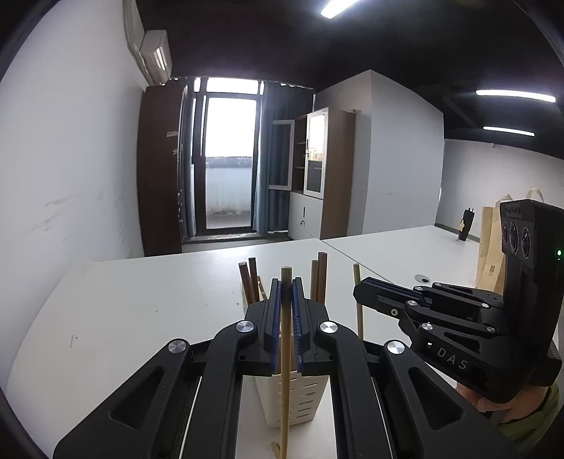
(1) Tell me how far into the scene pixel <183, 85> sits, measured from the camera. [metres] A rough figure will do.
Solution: around 1.50 m
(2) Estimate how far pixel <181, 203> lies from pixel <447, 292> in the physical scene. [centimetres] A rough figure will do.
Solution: around 249 cm
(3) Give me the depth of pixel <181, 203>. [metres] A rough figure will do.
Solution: around 2.22 m
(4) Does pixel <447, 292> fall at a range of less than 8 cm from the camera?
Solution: no
